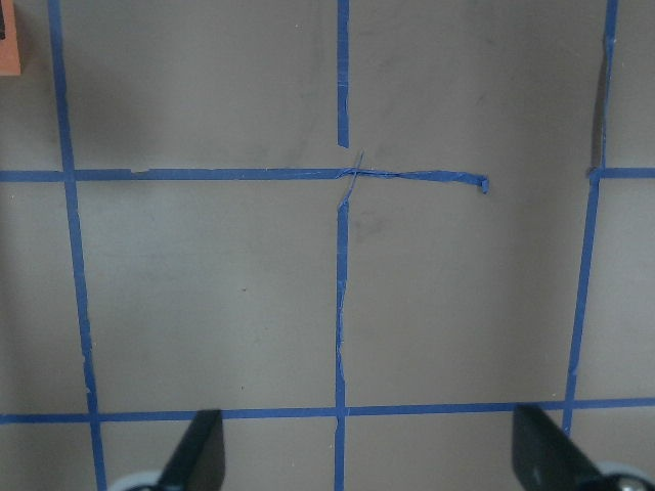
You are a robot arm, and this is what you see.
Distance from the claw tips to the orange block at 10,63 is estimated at 40.9 cm.
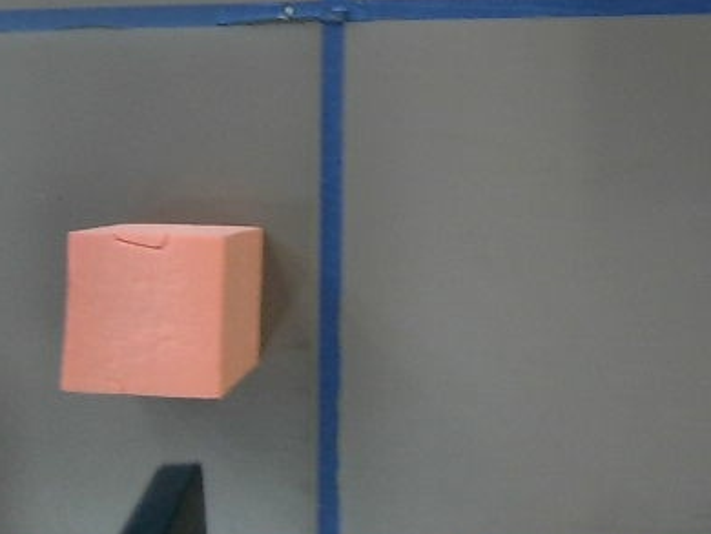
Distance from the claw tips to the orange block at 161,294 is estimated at 18.0 cm.
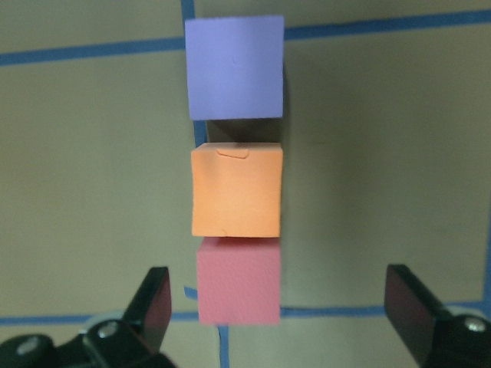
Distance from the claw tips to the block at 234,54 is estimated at 13.3 cm.
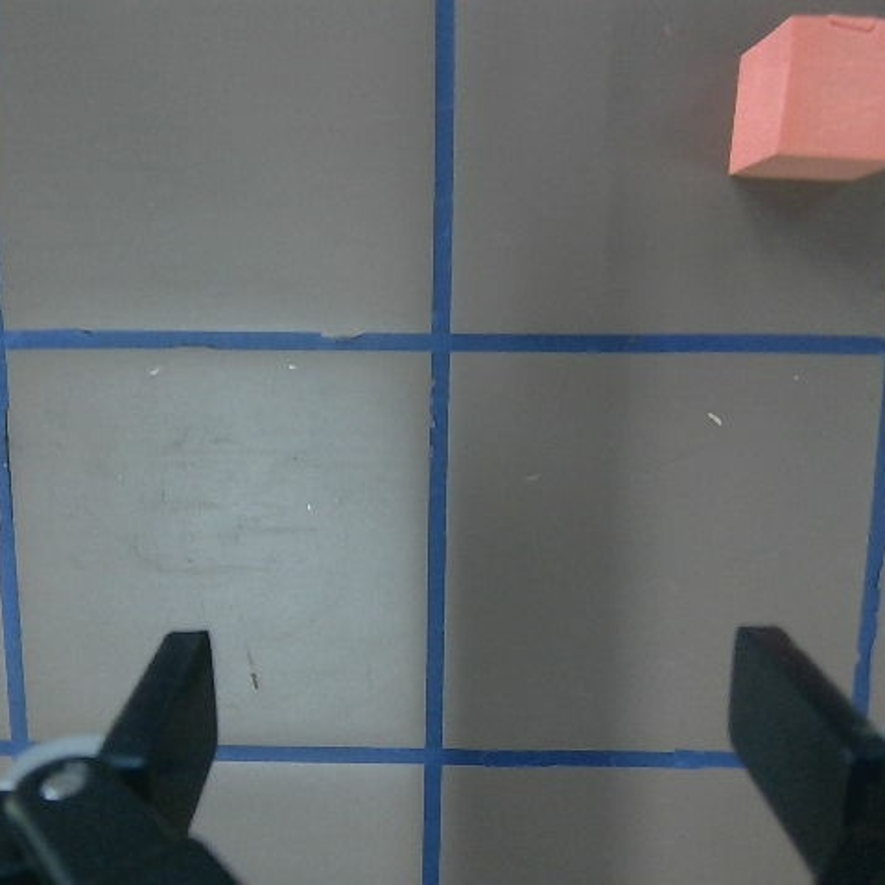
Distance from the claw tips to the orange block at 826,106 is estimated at 33.5 cm.
